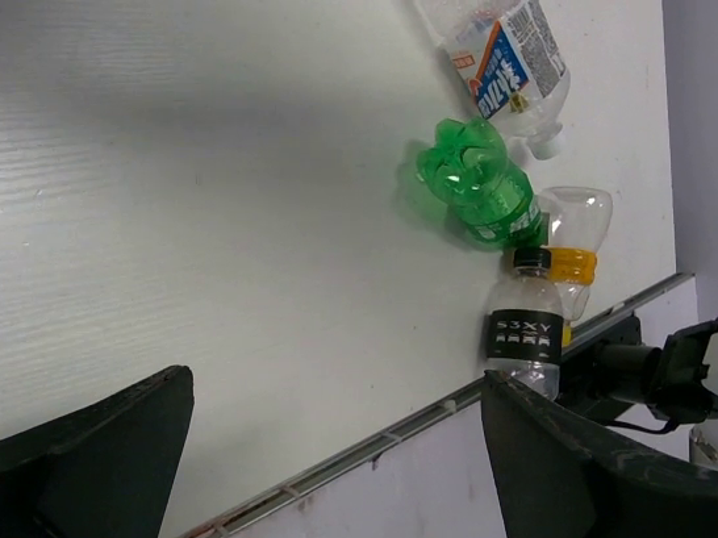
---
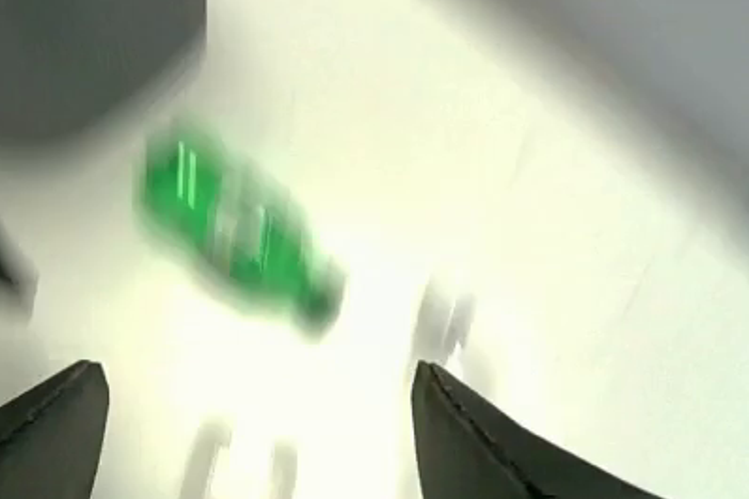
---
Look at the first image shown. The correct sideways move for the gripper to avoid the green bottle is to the left.
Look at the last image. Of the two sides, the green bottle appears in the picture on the left.
